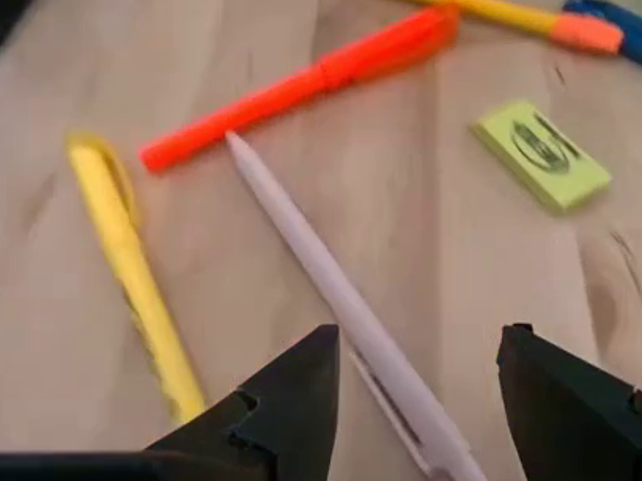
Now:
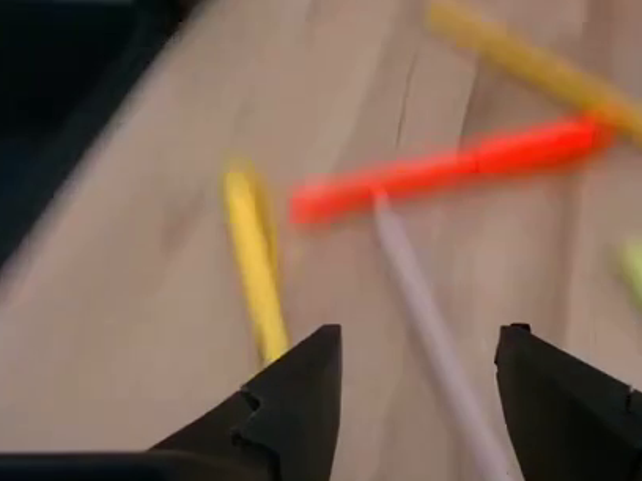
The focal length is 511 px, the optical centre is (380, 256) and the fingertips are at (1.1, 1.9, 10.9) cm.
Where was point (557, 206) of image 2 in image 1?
[416, 97]
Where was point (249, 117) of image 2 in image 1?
[95, 90]
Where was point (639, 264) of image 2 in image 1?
[500, 131]
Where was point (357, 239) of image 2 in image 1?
[218, 174]
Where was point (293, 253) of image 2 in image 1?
[152, 203]
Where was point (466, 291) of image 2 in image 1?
[335, 199]
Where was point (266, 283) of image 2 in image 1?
[129, 241]
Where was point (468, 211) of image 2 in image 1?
[328, 121]
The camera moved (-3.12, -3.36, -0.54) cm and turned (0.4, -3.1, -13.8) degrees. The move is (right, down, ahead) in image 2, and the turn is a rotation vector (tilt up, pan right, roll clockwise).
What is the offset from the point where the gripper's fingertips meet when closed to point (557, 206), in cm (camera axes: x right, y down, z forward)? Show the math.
Match in image 1: (416, 97)
Lens distortion: small
Corrected for the turn = (416, 97) rotated by (-0.4, 3.1, 13.8) degrees = (480, 116)
Disparity in y = 116 - 206 = -90 px
Pixels from centre = 116 - 256 = -140 px
Depth = (focal length * move down - pixels from centre * move ahead) / disparity = (511 * (-3.36) - (-140) * (-0.54)) / (-90) = (-1716.96 - 75.6) / (-90) = -1792.56 / (-90) = 19.9 cm
Right of the camera = (x - centre x) * depth / focal length = (557 - 380) * 19.9 / 511 = 6.9 cm
Down from the camera = (y - centre y) * depth / focal length = (206 - 256) * 19.9 / 511 = -1.9 cm
From the fingertips = (right, down, depth) - fingertips = (6.9, -1.9, 19.9) - (1.1, 1.9, 10.9) = (5.8, -3.8, 9.0) cm
Between the fingers? no
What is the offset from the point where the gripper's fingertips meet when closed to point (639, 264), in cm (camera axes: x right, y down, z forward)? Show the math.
Match in image 1: (500, 131)
Lens distortion: small
Corrected for the turn = (500, 131) rotated by (-0.4, 3.1, 13.8) degrees = (556, 169)
Disparity in y = 169 - 264 = -95 px
Pixels from centre = 169 - 256 = -87 px
Depth = (focal length * move down - pixels from centre * move ahead) / disparity = (511 * (-3.36) - (-87) * (-0.54)) / (-95) = (-1716.96 - 46.98) / (-95) = -1763.94 / (-95) = 18.6 cm
Right of the camera = (x - centre x) * depth / focal length = (639 - 380) * 18.6 / 511 = 9.4 cm
Down from the camera = (y - centre y) * depth / focal length = (264 - 256) * 18.6 / 511 = 0.3 cm
From the fingertips = (right, down, depth) - fingertips = (9.4, 0.3, 18.6) - (1.1, 1.9, 10.9) = (8.3, -1.6, 7.7) cm
Between the fingers? no
